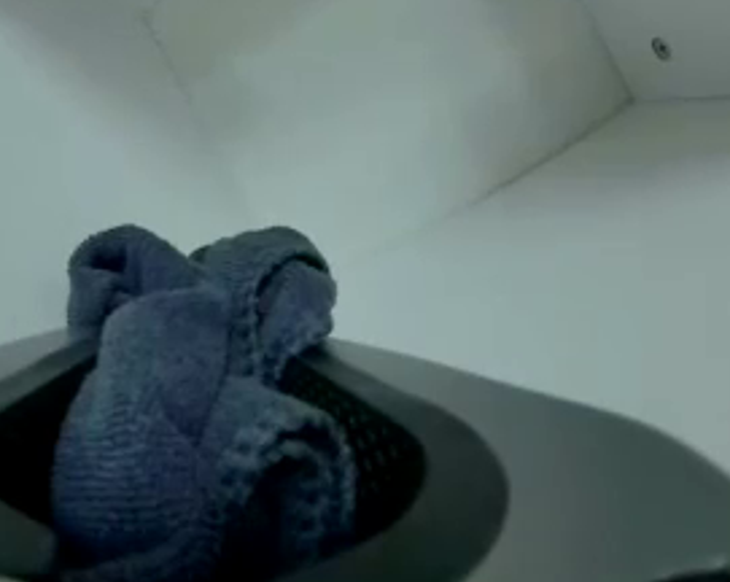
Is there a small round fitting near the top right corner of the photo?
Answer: Yes, there is a small round fitting near the top right corner.
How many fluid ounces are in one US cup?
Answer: There are 8 US fluid ounces in one US cup.
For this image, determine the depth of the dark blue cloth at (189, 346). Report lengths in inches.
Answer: 3.4 inches.
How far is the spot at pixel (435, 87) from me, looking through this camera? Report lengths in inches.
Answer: 10.5 inches.
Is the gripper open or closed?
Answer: I can't tell, because the gripper's jaws can't be clearly made out in this photo.
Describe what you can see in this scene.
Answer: A bunched-up, dark blue textured cloth sits over a dark opening in a smooth grey curved object. Behind it are plain, pale surfaces that meet at angles, and the lighting is dim.
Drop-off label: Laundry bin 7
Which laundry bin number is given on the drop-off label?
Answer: Laundry bin 7
